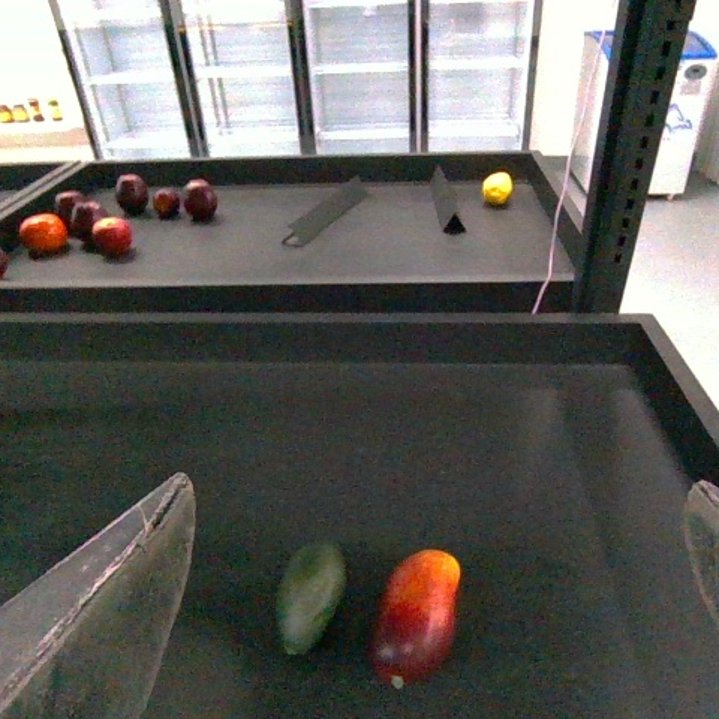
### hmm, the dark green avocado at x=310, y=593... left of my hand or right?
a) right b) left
b

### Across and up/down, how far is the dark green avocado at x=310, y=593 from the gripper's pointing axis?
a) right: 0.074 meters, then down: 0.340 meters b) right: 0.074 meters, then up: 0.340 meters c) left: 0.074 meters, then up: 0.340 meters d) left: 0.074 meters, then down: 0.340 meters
d

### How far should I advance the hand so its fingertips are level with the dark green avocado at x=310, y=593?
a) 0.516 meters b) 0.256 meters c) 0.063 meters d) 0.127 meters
b

